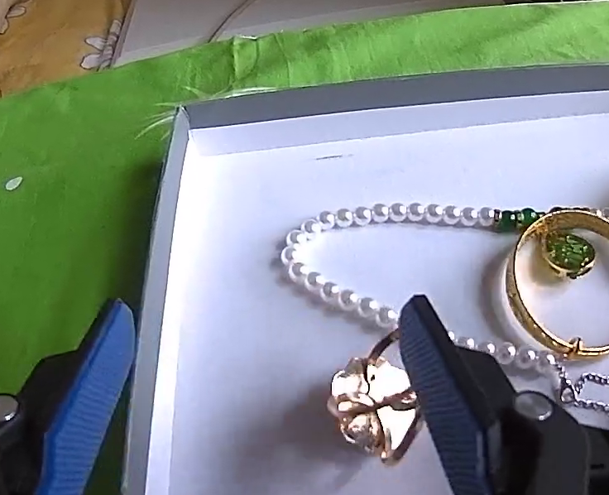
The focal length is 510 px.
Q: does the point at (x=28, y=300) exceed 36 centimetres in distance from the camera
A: No.
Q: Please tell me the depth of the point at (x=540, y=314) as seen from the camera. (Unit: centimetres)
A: It's about 17 centimetres away.
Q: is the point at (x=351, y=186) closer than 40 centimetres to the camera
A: Yes.
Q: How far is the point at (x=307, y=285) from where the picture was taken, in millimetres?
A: 187 millimetres from the camera.
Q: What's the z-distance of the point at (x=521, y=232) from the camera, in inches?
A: Approximately 8 inches.
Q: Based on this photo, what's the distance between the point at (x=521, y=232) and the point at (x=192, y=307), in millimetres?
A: Best guess: 132 millimetres.
